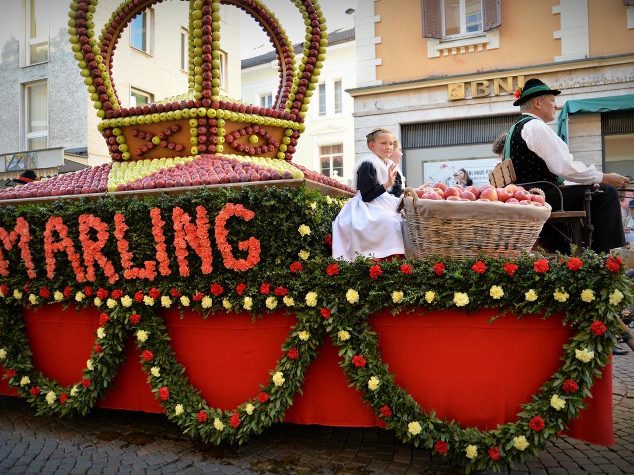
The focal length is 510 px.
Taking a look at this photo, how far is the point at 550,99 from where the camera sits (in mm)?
4156

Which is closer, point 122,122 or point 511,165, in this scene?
point 511,165

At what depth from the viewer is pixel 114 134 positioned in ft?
16.0

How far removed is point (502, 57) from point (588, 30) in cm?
158

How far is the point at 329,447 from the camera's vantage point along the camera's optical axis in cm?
341

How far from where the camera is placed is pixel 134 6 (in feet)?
16.8

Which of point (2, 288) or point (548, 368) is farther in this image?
point (2, 288)

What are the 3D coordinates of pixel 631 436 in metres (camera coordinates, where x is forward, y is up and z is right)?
(3.50, -1.33, 2.10)

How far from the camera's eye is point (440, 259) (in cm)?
301

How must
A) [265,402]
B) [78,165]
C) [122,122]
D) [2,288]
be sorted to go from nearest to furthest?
[265,402], [2,288], [122,122], [78,165]

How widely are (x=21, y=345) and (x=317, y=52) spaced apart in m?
3.84

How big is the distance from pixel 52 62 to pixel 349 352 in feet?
57.7

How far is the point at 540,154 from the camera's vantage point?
12.6 ft

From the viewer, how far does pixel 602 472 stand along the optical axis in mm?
2983

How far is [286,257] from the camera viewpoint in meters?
3.31

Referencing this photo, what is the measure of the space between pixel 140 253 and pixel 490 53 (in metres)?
9.68

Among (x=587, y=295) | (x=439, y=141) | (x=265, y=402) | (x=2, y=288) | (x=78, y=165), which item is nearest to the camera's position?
(x=587, y=295)

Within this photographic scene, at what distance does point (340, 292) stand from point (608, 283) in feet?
4.65

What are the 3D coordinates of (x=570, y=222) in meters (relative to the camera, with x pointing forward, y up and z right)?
(3.86, 0.11, 1.88)

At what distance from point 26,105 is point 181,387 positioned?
17413mm

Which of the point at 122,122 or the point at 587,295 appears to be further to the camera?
the point at 122,122

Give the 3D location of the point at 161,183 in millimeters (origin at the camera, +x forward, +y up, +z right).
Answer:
(3639, 386, -1116)

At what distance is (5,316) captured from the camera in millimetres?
3906
